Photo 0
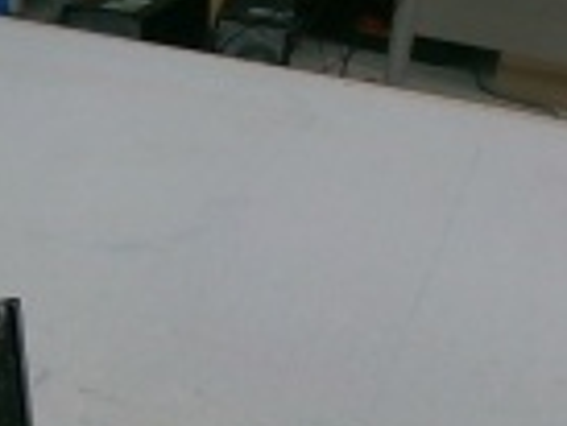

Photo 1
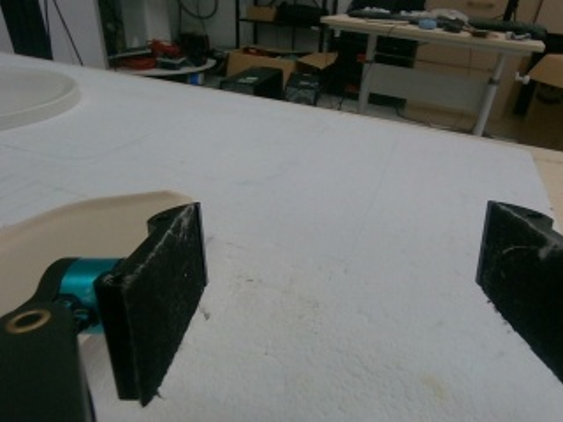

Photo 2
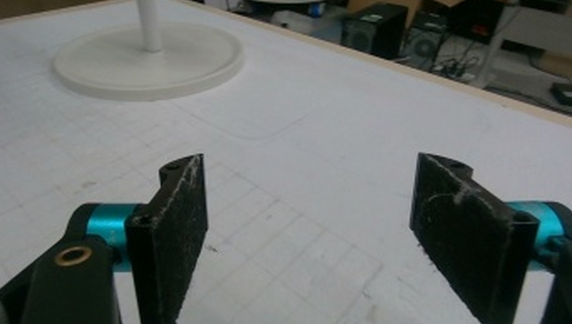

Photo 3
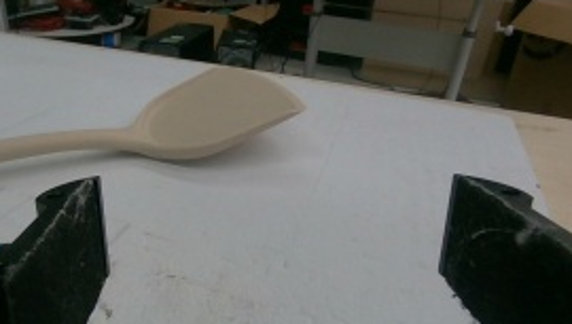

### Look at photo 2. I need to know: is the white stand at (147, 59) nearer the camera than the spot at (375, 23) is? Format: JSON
{"value": true}

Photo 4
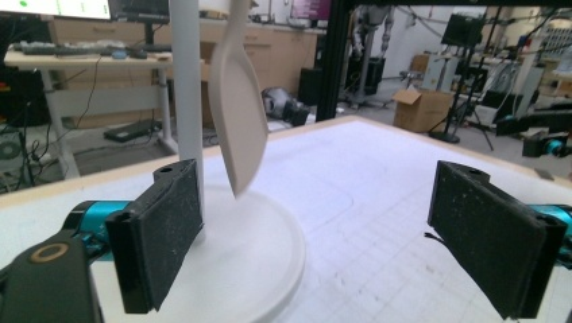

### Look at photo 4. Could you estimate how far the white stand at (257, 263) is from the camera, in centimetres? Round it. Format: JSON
{"value_cm": 26}

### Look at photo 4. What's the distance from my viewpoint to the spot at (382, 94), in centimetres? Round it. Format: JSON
{"value_cm": 393}

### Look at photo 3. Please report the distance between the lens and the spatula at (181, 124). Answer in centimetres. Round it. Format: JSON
{"value_cm": 29}

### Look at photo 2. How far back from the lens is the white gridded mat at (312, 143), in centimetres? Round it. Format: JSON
{"value_cm": 30}

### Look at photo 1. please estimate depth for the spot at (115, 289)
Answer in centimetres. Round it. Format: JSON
{"value_cm": 6}

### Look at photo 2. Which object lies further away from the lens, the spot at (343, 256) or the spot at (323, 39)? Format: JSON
{"value": "spot at (323, 39)"}

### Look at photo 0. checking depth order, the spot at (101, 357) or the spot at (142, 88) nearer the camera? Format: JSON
{"value": "spot at (101, 357)"}

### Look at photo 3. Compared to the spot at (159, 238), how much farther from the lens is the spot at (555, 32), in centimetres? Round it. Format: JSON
{"value_cm": 165}

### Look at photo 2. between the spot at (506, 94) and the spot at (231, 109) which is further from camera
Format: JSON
{"value": "spot at (506, 94)"}

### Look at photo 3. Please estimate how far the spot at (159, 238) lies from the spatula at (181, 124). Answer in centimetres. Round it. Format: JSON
{"value_cm": 10}

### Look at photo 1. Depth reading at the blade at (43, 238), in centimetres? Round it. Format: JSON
{"value_cm": 21}

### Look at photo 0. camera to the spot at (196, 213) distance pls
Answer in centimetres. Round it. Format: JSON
{"value_cm": 30}

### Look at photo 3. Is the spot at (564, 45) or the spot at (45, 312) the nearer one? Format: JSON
{"value": "spot at (45, 312)"}

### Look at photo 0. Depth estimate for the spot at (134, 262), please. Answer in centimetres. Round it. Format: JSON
{"value_cm": 26}

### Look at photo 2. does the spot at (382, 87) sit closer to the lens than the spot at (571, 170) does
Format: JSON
{"value": false}

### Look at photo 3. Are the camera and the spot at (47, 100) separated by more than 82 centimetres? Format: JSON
{"value": false}

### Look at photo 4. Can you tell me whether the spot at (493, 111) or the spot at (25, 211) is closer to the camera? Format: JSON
{"value": "spot at (25, 211)"}

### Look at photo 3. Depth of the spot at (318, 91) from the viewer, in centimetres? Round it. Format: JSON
{"value_cm": 41}

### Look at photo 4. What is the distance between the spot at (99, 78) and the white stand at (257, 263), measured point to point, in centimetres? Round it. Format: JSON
{"value_cm": 238}

